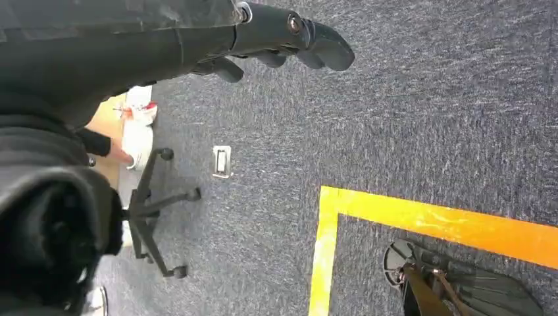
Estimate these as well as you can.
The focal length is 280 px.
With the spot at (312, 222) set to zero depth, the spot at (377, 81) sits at -0.143 m.
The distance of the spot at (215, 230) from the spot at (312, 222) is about 0.501 m.
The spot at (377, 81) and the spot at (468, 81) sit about 0.168 m from each other.
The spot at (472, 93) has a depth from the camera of 0.464 m.
